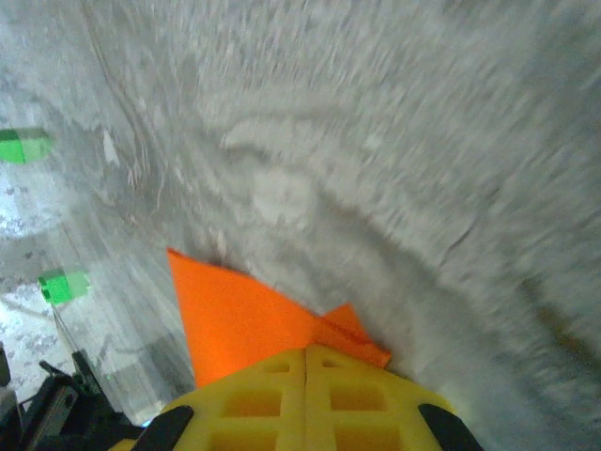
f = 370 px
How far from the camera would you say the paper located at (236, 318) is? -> That's 4.5in.
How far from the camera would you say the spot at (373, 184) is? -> That's 2.7in.
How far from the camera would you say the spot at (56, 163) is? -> That's 11.8in.
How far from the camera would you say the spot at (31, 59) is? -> That's 10.7in.
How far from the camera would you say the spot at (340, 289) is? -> That's 3.2in.
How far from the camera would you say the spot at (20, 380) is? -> That's 26.6in.
